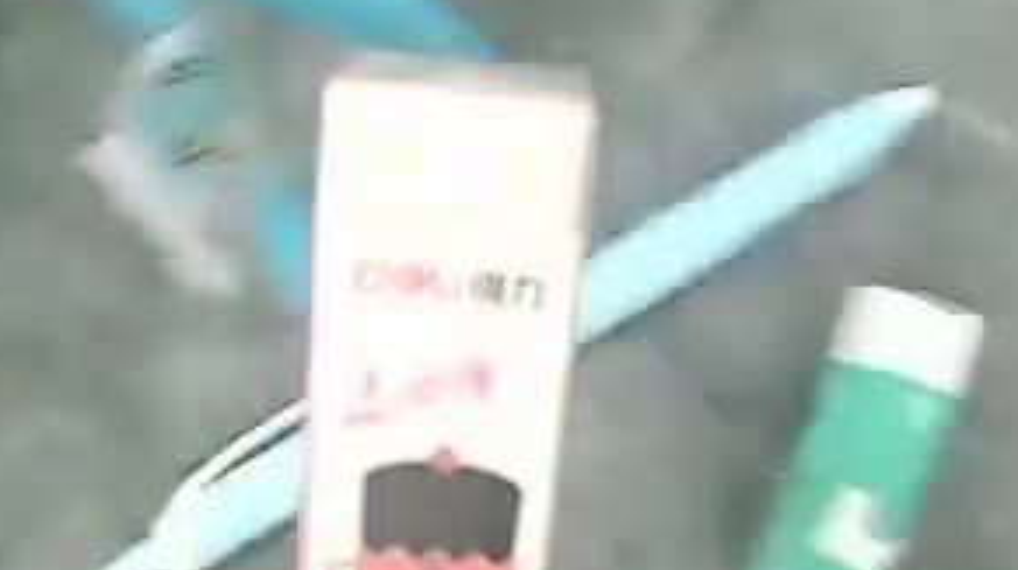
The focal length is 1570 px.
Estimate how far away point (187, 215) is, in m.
0.235
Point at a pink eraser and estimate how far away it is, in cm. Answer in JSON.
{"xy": [453, 166], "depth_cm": 10.3}
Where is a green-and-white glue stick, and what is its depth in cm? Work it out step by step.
Pixel: (904, 347)
Endpoints: (769, 517), (894, 563)
Size in pixels = sqrt((894 - 769)^2 + (563 - 517)^2) = 133 px
True size: about 2.0 cm
Depth = focal length * true size / size in pixels = 1570 * 2.0 / 133 = 23.6 cm
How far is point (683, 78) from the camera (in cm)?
24.3
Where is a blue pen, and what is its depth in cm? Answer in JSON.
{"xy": [243, 494], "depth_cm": 23.7}
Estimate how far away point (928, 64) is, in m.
0.248
